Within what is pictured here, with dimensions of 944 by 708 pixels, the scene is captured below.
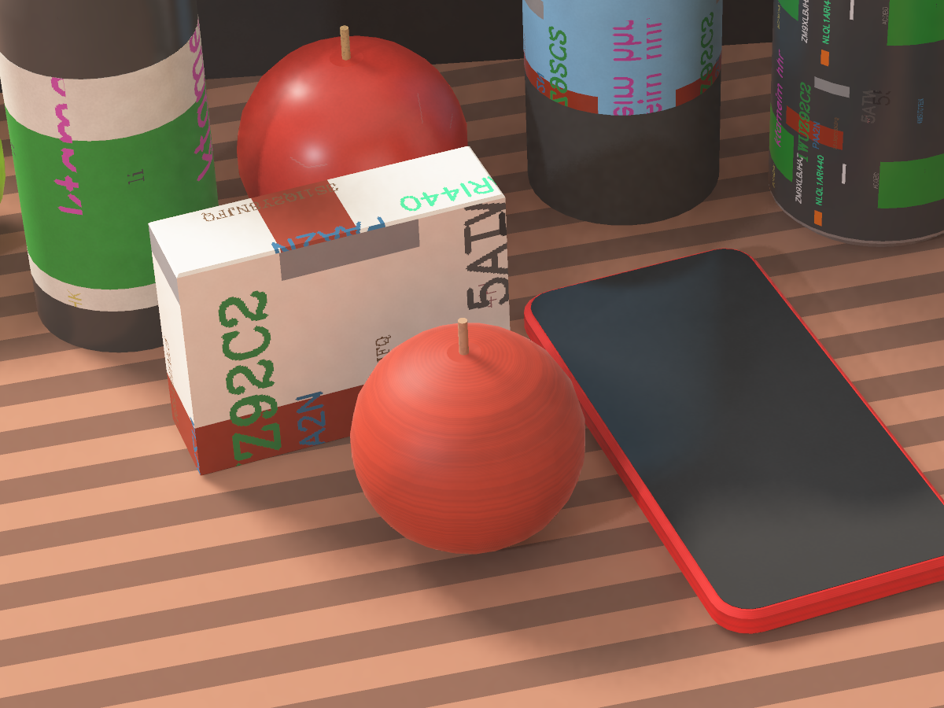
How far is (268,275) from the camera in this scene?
78.0cm

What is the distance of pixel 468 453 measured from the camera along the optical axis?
745 millimetres

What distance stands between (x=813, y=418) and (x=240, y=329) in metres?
0.159

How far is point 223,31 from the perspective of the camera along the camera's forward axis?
37.96 inches

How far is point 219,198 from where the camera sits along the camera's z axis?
91.9 centimetres

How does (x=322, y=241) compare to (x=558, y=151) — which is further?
(x=558, y=151)

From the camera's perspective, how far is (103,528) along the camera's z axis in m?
0.796

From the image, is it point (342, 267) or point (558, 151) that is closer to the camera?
point (342, 267)

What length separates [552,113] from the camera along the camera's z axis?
2.907 feet

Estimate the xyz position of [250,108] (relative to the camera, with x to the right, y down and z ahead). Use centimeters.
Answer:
(-6.5, -7.2, 86.7)

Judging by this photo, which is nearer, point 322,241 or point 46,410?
point 322,241

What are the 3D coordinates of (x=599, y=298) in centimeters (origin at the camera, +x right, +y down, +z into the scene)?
(3.7, -1.6, 85.6)

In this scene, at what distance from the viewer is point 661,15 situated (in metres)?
0.856

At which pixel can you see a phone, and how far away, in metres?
[743,440], 0.802 metres

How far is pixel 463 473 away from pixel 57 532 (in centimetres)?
12.2

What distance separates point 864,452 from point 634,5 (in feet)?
0.496

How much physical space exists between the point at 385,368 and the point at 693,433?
95mm

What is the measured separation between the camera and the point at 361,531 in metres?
0.791
